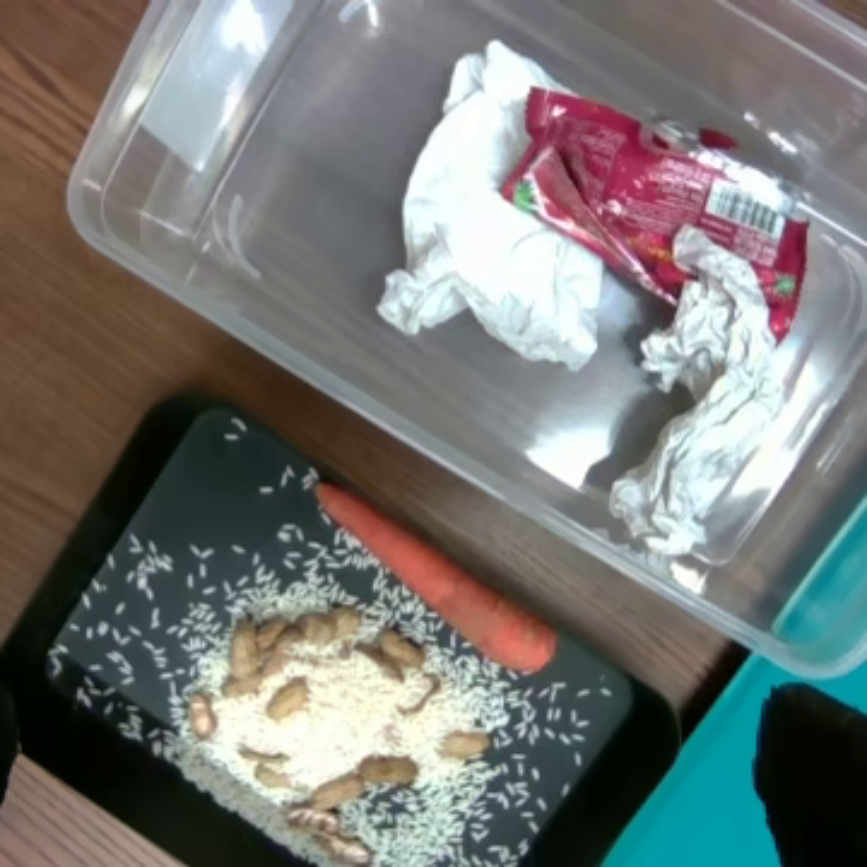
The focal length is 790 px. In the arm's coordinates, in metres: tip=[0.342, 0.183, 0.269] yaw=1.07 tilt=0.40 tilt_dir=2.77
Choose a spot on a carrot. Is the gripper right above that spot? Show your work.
Carrot: pixel (434, 579)
Going straight down, the gripper lands at: (416, 475)
Error right in the picture: about 0.010 m
Error up in the picture: about -0.043 m
Picture right, in the arm's axes = (cos(yaw), sin(yaw)) = (cos(1.07), sin(1.07)) = (0.480, 0.877)
Picture up, in the arm's axes = (-sin(yaw), cos(yaw)) = (-0.877, 0.480)
Move = error right * picture right + error up * picture up = 0.010 * (0.480, 0.877) + (-0.043) * (-0.877, 0.480) = (0.043, -0.012) m
Target = tip + move = (0.342, 0.183) + (0.043, -0.012) = (0.385, 0.171) m
Length of the move = sqrt(0.043^2 + (-0.012)^2) = 0.045 m
Lined up (within 0.02 m)? 0.045 >= 0.02, so no
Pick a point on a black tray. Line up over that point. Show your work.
Black tray: pixel (119, 651)
Going straight down, the gripper lands at: (416, 475)
Error right in the picture: about -0.144 m
Error up in the picture: about -0.089 m
Picture right, in the arm's axes = (cos(yaw), sin(yaw)) = (cos(1.07), sin(1.07)) = (0.480, 0.877)
Picture up, in the arm's axes = (-sin(yaw), cos(yaw)) = (-0.877, 0.480)
Move = error right * picture right + error up * picture up = -0.144 * (0.480, 0.877) + (-0.089) * (-0.877, 0.480) = (0.009, -0.169) m
Target = tip + move = (0.342, 0.183) + (0.009, -0.169) = (0.351, 0.014) m
Length of the move = sqrt(0.009^2 + (-0.169)^2) = 0.169 m
Lined up already (within 0.02 m)? 0.169 >= 0.02, so no
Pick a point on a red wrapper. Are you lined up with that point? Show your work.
Red wrapper: pixel (651, 196)
Going straight down, the gripper lands at: (416, 475)
Error right in the picture: about 0.093 m
Error up in the picture: about 0.119 m
Picture right, in the arm's axes = (cos(yaw), sin(yaw)) = (cos(1.07), sin(1.07)) = (0.480, 0.877)
Picture up, in the arm's axes = (-sin(yaw), cos(yaw)) = (-0.877, 0.480)
Move = error right * picture right + error up * picture up = 0.093 * (0.480, 0.877) + 0.119 * (-0.877, 0.480) = (-0.060, 0.139) m
Target = tip + move = (0.342, 0.183) + (-0.060, 0.139) = (0.282, 0.322) m
Length of the move = sqrt((-0.060)^2 + 0.139^2) = 0.151 m
Lined up (within 0.02 m)? 0.151 >= 0.02, so no
